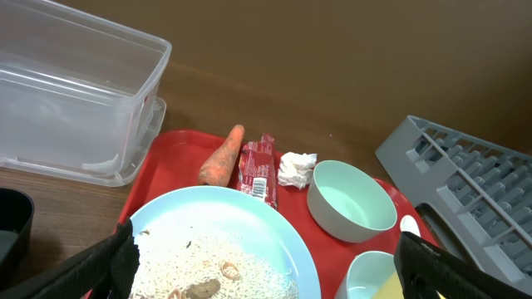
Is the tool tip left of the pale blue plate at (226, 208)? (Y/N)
N
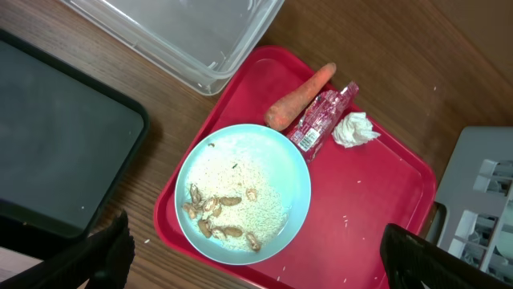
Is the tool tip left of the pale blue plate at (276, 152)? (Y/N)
Y
